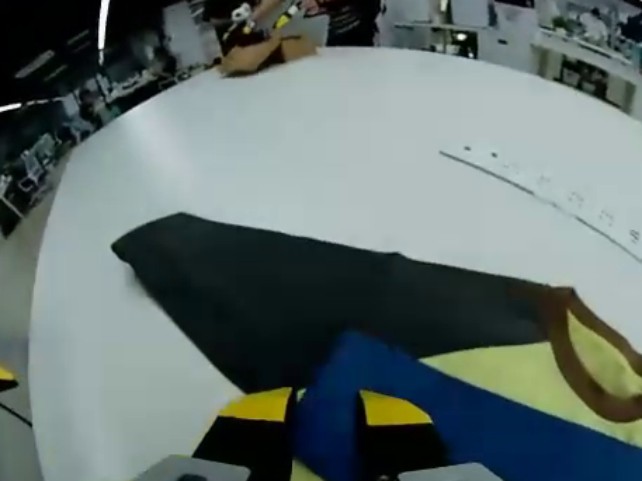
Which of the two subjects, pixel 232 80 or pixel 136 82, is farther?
pixel 136 82

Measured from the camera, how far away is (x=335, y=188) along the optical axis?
311mm

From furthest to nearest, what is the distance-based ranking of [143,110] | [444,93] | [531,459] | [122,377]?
[143,110] → [444,93] → [122,377] → [531,459]

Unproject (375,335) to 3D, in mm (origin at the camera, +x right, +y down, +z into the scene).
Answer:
(36, 62, 183)

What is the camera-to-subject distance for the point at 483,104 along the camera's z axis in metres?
0.430

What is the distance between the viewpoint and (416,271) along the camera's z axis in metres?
0.214

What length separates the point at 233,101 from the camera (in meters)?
0.673

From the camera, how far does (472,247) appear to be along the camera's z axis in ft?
0.730

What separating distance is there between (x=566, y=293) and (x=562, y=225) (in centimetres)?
9.3

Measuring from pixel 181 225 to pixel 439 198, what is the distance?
10.57 inches

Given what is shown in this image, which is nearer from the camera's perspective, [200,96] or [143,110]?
[200,96]

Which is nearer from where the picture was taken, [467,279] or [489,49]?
[467,279]

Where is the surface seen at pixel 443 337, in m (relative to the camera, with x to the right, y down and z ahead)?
(0.079, 0.062, 0.173)

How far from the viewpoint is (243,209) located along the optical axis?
31.6 centimetres

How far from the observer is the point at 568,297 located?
16.0 centimetres

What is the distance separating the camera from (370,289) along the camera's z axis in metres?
0.211

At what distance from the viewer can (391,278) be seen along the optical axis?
21.4 centimetres

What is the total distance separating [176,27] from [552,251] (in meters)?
5.726

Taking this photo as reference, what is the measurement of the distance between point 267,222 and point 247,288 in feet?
0.270

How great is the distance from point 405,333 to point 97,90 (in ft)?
17.965

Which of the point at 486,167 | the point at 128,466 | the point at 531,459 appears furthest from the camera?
the point at 486,167

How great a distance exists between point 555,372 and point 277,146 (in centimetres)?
41.6

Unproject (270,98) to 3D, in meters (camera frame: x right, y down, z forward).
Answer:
(-0.113, -0.322, 0.613)
